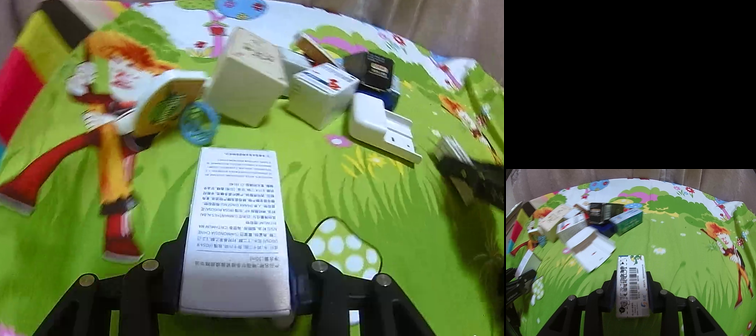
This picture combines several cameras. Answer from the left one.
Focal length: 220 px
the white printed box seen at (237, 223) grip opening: 4 centimetres.
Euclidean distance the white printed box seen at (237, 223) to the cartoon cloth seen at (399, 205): 13 centimetres.
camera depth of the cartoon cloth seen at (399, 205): 14 centimetres.
